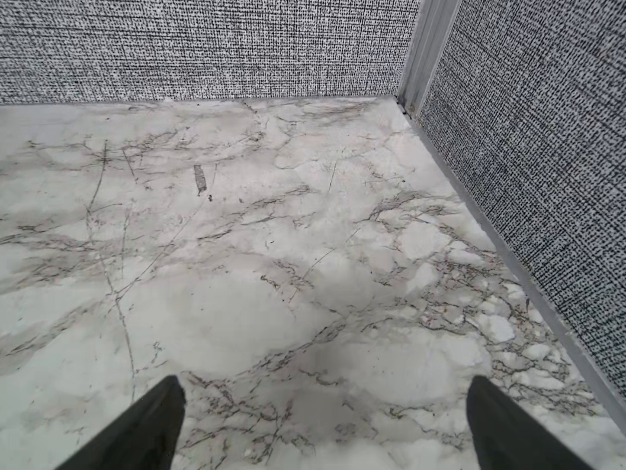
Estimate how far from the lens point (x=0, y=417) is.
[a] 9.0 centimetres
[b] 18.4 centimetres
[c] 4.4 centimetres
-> b
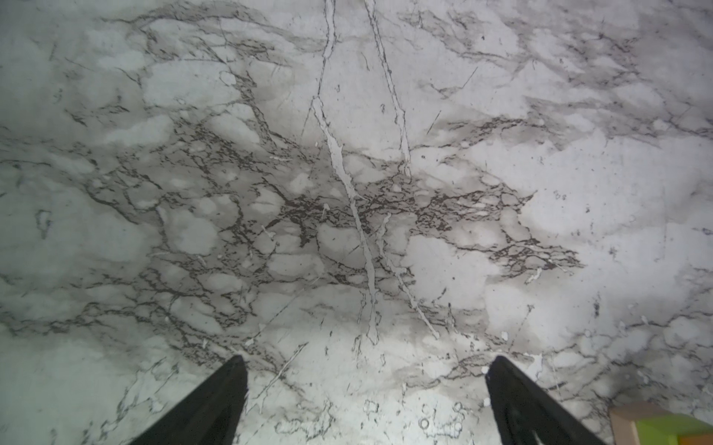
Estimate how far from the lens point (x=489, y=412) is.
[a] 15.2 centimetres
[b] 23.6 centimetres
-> a
